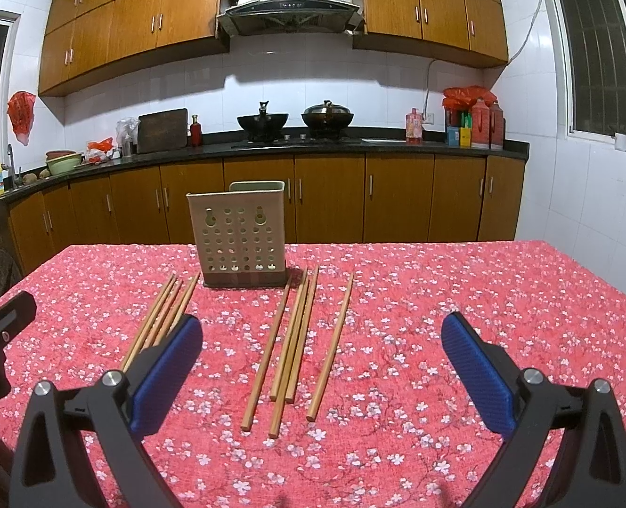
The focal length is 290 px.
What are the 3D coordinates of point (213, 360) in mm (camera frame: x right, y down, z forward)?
(-106, 113, 280)

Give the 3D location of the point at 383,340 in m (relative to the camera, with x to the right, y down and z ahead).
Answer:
(0.078, 0.098, 0.308)

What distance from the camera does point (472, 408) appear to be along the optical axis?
206 mm

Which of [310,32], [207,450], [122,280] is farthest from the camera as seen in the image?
[310,32]

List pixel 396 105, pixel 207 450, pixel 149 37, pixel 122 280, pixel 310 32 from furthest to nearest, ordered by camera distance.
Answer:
1. pixel 396 105
2. pixel 310 32
3. pixel 149 37
4. pixel 122 280
5. pixel 207 450

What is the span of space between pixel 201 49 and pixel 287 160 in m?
1.065

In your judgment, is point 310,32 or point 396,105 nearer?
point 310,32

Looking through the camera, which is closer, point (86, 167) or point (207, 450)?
point (207, 450)

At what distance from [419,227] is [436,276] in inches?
51.12

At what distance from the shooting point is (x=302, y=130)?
1.902 metres

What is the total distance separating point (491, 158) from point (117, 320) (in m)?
1.936

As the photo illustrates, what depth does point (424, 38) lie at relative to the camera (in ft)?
4.438

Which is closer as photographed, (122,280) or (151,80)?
(122,280)

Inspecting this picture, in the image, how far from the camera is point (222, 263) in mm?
406

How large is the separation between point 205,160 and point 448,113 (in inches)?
68.28

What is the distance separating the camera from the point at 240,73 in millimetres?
1708

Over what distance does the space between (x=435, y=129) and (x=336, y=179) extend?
3.560 ft

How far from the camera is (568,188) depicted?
116.6 centimetres

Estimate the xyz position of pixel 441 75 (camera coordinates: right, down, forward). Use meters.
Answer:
(0.992, -1.378, 1.765)

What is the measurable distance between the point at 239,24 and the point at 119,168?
45.56 inches

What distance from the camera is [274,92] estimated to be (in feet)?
5.845

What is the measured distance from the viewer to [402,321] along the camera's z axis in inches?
13.36

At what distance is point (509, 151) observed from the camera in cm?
150.2
